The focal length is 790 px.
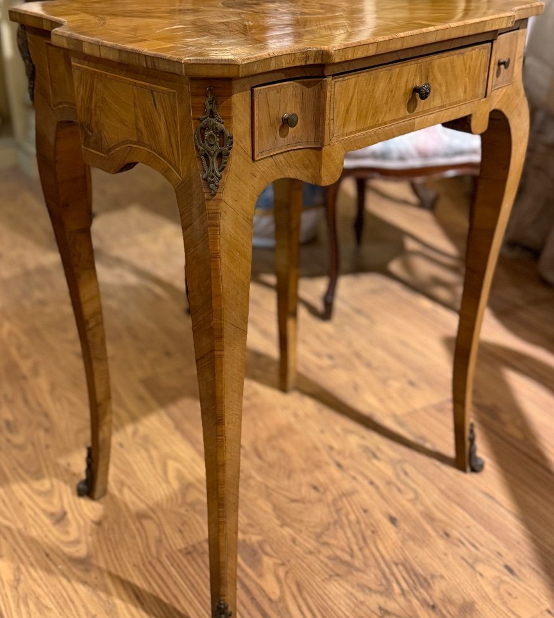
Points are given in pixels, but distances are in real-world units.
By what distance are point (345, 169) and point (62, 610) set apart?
110 centimetres

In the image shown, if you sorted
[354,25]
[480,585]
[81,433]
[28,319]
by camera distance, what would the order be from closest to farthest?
[354,25] → [480,585] → [81,433] → [28,319]

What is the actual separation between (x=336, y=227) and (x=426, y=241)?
596 mm

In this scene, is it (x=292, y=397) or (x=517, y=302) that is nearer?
(x=292, y=397)

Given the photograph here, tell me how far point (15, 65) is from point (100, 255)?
40.3 inches

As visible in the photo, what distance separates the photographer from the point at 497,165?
47.2 inches

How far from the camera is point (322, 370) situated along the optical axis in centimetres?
173

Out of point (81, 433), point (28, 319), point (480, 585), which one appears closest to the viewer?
point (480, 585)

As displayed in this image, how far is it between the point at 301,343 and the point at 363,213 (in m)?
0.62

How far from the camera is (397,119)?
0.97 metres

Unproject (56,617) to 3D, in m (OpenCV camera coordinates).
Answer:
(-0.32, 0.44, 1.12)

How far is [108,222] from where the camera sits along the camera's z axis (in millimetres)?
2529

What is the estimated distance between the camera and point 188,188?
32.9 inches

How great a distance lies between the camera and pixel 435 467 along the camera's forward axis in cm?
143

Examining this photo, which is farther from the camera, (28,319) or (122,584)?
(28,319)

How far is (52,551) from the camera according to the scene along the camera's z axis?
4.08 ft

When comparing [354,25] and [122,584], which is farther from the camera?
[122,584]

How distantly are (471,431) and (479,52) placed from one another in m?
0.66

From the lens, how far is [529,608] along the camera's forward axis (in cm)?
113

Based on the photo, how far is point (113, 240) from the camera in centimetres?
240

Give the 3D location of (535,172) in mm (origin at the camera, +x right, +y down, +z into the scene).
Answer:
(710, -374, 2171)

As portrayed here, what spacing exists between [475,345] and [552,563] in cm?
37

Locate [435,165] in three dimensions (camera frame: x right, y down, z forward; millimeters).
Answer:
(356, -323, 1778)
